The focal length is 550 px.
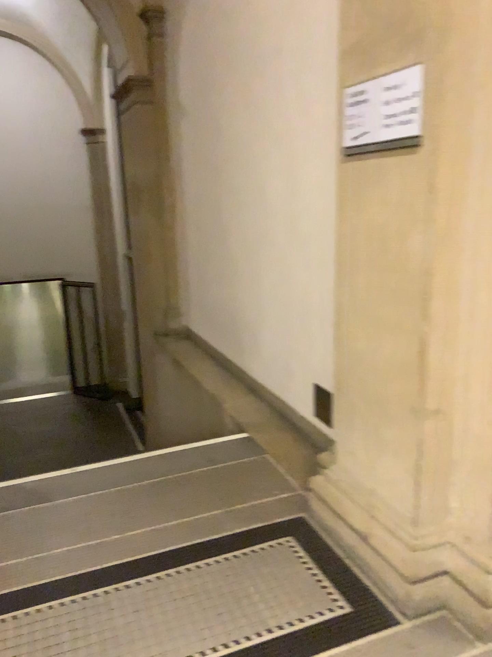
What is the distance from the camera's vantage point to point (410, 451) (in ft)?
6.32

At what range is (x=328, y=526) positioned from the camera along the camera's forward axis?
232 cm

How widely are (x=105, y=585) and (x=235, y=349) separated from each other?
2402mm

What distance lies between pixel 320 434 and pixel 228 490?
687mm

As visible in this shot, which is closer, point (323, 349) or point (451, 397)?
point (451, 397)

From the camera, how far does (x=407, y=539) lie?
78.1 inches

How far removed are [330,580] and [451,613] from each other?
434 millimetres

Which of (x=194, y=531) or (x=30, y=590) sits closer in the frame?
(x=30, y=590)

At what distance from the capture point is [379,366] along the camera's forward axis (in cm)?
201

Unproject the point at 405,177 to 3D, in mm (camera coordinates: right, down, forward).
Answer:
(507, -479, 1753)

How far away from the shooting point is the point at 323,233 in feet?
9.25

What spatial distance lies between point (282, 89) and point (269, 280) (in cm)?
113

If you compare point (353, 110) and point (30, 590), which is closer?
point (353, 110)

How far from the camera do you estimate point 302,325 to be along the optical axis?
10.5 feet

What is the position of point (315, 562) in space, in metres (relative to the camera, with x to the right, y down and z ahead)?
(0.27, 0.95, 2.20)

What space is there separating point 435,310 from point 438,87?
0.68m

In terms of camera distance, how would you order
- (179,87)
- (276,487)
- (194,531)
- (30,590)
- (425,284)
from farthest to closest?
(179,87)
(276,487)
(194,531)
(30,590)
(425,284)

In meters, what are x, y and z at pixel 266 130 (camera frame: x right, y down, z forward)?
(0.12, -1.19, 3.33)

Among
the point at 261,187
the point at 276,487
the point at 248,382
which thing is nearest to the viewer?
the point at 276,487

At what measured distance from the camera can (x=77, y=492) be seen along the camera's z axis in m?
2.77

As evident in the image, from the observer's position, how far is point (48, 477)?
114 inches

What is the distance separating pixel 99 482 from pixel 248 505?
82 cm

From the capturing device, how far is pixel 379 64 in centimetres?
180
